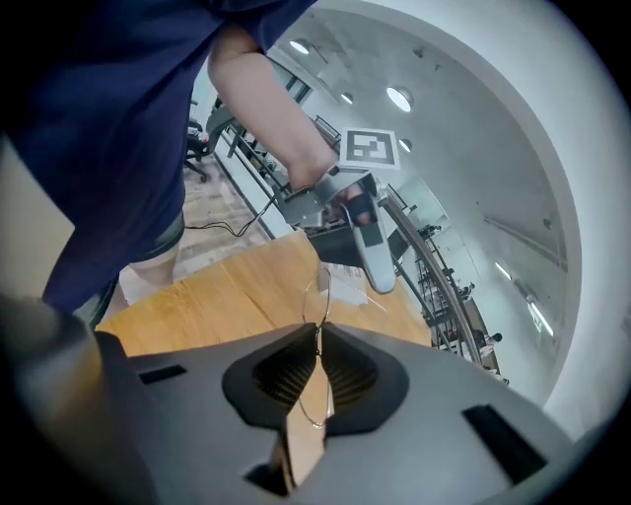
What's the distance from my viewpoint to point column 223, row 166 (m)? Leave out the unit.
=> 1.410
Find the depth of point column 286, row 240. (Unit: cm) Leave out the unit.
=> 41.9
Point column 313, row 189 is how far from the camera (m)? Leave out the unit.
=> 0.177
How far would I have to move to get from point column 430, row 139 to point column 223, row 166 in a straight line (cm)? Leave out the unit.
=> 615.1
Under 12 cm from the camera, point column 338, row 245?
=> no
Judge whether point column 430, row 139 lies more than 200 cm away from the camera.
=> yes
